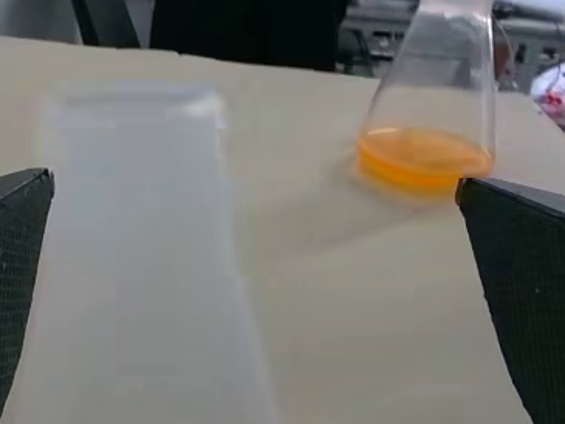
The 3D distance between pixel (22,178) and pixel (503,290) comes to 7.3 cm.
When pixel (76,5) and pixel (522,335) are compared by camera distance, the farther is pixel (76,5).
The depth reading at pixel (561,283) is 7.8 cm.
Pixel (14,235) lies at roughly 8.0 cm from the camera.
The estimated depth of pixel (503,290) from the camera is 9.2 cm.
